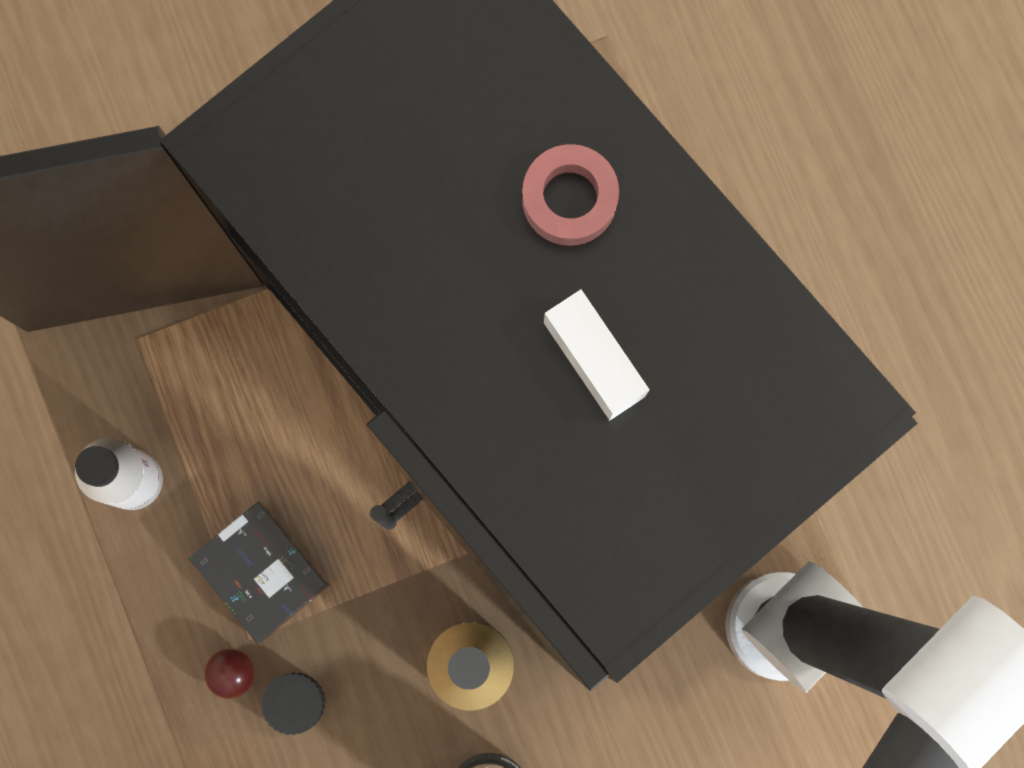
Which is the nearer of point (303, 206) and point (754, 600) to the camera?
point (303, 206)

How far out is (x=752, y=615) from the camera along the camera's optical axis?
1.426m

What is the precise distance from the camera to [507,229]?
1048 millimetres

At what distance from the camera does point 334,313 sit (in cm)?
104.1

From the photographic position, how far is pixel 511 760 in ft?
4.676

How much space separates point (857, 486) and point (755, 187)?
0.393m

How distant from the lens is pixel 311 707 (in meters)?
1.424

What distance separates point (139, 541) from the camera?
57.76 inches

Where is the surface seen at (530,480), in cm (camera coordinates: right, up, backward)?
(1.1, -5.5, -102.9)

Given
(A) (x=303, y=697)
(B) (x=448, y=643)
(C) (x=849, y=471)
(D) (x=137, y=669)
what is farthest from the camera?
(D) (x=137, y=669)

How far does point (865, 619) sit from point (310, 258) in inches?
16.20

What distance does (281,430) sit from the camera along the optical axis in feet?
4.849

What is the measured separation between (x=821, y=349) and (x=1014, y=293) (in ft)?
4.192

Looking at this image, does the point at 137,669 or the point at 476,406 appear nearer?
the point at 476,406

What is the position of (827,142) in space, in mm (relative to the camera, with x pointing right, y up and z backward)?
(397, 304, -2257)

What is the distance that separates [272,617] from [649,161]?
56.0 centimetres

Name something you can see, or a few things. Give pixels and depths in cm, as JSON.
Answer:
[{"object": "bottle", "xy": [470, 666], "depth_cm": 128.0}]

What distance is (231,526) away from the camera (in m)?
1.436
